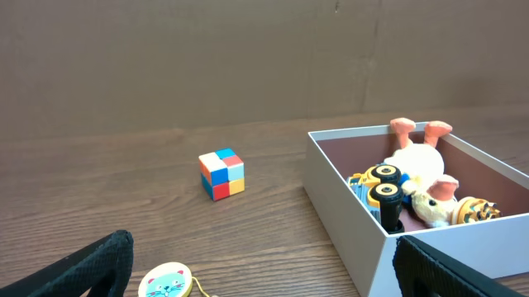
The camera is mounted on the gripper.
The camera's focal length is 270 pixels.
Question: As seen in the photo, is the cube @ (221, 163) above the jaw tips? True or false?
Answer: True

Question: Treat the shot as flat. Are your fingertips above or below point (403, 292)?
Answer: Above

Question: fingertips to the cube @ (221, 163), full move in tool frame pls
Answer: Left by 0.061 metres, down by 0.110 metres, forward by 0.255 metres

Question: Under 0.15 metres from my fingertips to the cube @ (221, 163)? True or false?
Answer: False

